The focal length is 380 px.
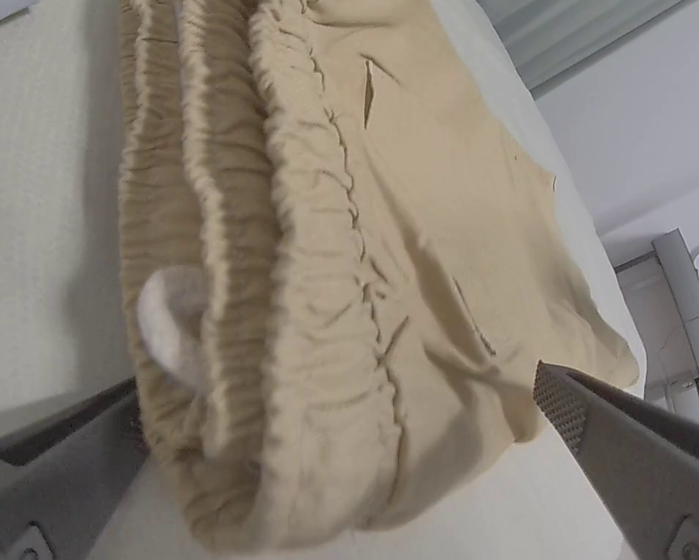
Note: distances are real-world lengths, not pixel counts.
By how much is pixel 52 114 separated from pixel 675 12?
253.3 centimetres

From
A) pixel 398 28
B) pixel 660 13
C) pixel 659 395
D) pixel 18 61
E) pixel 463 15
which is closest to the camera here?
pixel 18 61

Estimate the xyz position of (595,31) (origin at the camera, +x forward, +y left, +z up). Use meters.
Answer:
(1.402, -1.259, 1.169)

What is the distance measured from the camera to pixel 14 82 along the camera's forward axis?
0.062 m

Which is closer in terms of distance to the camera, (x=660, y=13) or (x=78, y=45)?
(x=78, y=45)

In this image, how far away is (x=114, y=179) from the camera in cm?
8.1

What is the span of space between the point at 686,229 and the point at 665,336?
691 millimetres

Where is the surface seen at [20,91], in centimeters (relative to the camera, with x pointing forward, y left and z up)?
(6.4, 7.9, 3.9)

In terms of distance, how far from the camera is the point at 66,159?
72 mm

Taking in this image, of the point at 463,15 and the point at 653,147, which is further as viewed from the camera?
the point at 653,147

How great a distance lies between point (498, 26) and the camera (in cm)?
139.9

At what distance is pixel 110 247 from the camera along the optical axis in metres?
0.077

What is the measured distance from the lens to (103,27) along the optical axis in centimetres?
8.3

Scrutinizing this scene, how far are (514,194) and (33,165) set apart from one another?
296 millimetres

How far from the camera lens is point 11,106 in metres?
0.062

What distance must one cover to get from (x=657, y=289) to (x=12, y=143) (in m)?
2.780

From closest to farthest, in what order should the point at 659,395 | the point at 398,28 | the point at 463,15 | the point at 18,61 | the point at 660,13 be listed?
1. the point at 18,61
2. the point at 398,28
3. the point at 463,15
4. the point at 660,13
5. the point at 659,395

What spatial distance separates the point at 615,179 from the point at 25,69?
2.375 metres

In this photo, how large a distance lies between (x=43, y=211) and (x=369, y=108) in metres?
0.111

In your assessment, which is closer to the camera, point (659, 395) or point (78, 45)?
point (78, 45)

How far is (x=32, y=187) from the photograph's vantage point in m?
0.065

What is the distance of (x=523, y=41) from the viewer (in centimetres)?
145.1

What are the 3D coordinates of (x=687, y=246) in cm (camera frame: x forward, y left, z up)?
(179.4, -200.2, 8.2)
